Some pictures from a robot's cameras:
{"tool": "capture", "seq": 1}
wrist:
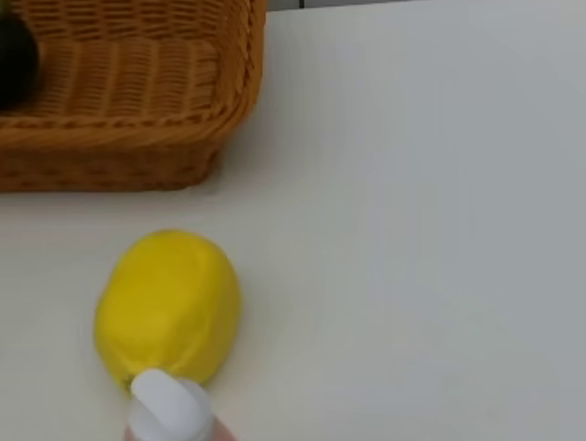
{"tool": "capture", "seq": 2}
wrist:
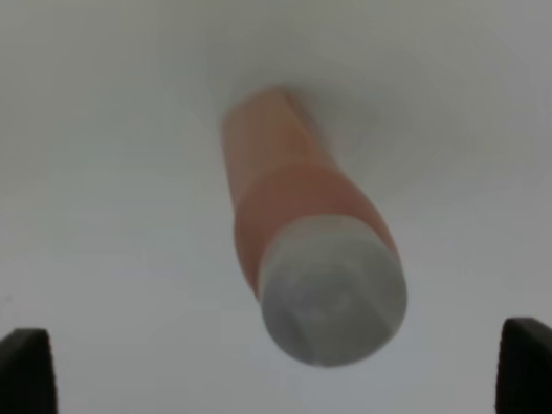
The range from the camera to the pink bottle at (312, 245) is 14 centimetres.
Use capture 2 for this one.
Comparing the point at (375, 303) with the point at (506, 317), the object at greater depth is the point at (506, 317).
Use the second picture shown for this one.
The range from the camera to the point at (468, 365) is 30 centimetres.
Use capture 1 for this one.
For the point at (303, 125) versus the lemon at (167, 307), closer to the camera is the lemon at (167, 307).
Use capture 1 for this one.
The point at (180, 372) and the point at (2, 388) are 10 centimetres apart.
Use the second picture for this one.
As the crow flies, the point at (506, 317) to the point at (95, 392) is 18 centimetres.
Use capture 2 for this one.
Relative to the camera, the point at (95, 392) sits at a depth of 27 centimetres.
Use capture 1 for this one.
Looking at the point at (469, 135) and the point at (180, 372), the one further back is the point at (469, 135).
